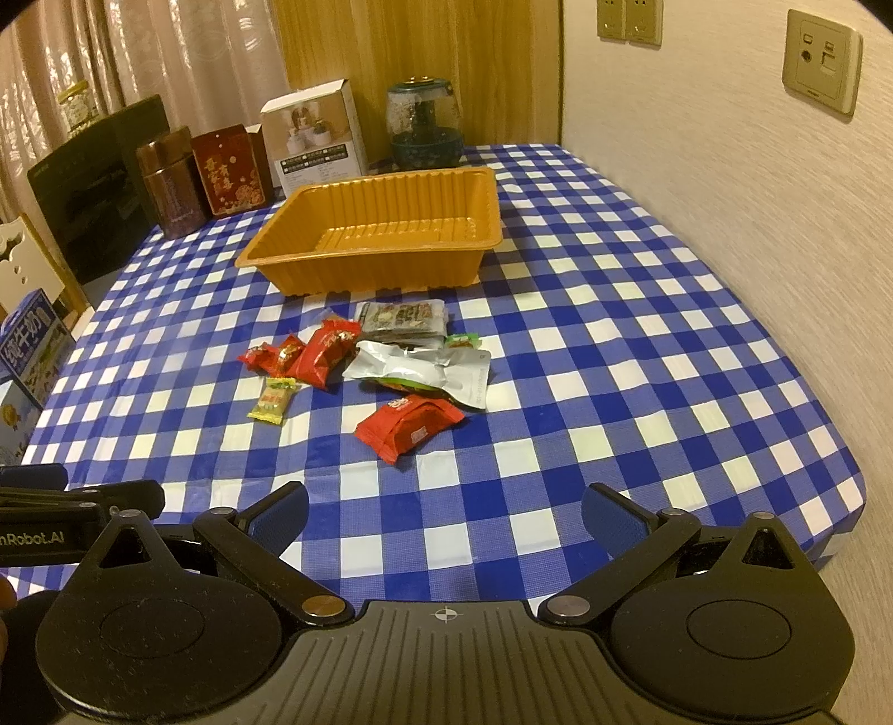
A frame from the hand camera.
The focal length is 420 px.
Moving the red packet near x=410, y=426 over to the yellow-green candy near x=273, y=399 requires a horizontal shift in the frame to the left.
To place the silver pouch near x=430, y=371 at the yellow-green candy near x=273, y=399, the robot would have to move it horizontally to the left in the image.
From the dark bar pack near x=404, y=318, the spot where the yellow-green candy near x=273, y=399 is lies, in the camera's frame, 11.0 centimetres left, 7.1 centimetres down and 2.9 centimetres back.
